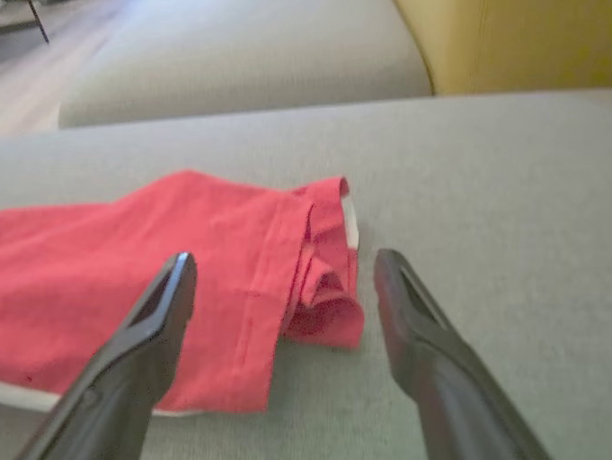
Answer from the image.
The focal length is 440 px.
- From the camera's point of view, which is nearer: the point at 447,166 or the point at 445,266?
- the point at 445,266
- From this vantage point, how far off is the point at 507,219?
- around 28 centimeters
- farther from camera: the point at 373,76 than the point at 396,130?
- yes
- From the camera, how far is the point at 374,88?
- around 62 centimeters
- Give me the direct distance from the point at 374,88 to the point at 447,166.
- around 32 centimeters
